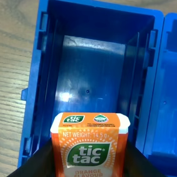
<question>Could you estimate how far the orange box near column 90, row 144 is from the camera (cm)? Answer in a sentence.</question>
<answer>The range from the camera to the orange box near column 90, row 144 is 7.2 cm.</answer>
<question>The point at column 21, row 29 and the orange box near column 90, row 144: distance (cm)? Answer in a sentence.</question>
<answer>A string stretched from the point at column 21, row 29 to the orange box near column 90, row 144 would measure 18.9 cm.</answer>
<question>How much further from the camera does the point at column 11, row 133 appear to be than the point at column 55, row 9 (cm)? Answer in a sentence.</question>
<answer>Along the optical axis, the point at column 11, row 133 lies beyond the point at column 55, row 9 by 7.0 cm.</answer>
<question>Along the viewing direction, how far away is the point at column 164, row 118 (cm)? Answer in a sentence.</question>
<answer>Seen from the camera, the point at column 164, row 118 lies at a depth of 20.5 cm.</answer>
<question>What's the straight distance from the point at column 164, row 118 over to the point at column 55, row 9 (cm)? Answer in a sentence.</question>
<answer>The segment joining the point at column 164, row 118 and the point at column 55, row 9 has a length of 17.9 cm.</answer>
